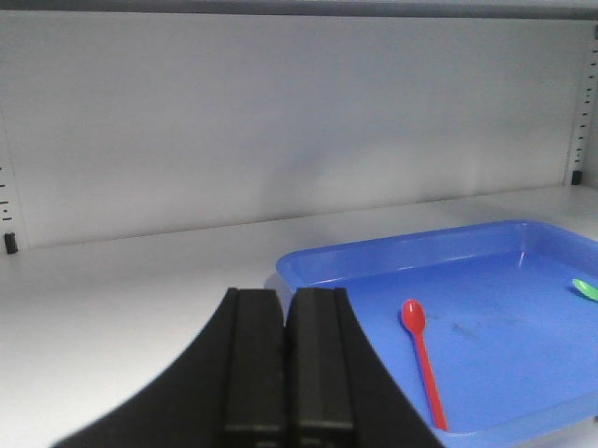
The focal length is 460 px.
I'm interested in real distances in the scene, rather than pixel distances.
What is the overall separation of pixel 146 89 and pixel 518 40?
1.752ft

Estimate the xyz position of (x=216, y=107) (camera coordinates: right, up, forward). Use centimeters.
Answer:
(-9.0, 11.8, 57.5)

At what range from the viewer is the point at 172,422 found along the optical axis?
0.07 meters

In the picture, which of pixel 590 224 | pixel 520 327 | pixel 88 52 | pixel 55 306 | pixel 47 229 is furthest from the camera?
pixel 590 224

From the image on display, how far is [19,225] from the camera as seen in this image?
1.761ft

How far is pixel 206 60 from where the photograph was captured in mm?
555

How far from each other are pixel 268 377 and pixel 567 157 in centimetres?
84.3

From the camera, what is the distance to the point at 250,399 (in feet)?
0.25

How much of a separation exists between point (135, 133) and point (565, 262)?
0.50 metres

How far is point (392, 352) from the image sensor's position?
0.34 metres

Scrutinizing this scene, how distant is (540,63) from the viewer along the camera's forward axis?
0.71 meters

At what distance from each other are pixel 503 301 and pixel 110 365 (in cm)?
33.1

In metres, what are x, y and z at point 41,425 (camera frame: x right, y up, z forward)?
(-0.153, -0.138, 0.286)

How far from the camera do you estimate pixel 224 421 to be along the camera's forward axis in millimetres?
70

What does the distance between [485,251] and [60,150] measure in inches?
19.31

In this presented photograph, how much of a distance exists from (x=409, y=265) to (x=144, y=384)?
281mm

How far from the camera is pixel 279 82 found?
0.59 metres

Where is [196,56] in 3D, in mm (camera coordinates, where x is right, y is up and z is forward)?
(-109, 174, 550)

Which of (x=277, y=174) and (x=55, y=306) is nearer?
(x=55, y=306)

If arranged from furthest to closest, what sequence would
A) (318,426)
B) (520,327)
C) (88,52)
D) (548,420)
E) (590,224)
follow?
(590,224) > (88,52) > (520,327) > (548,420) > (318,426)

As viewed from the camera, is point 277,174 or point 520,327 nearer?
point 520,327

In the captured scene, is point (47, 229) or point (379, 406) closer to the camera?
point (379, 406)

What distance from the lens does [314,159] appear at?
0.64 m
